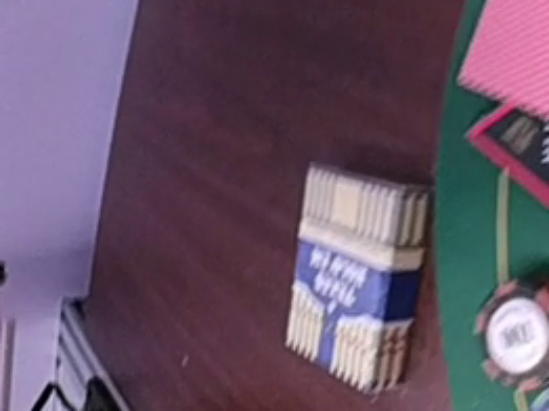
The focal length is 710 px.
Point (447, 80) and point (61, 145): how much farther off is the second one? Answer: 37.3cm
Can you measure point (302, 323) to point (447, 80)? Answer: 13.6cm
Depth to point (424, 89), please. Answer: 30.4cm
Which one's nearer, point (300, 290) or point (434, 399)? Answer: point (434, 399)
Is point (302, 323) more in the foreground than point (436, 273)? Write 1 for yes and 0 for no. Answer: 0
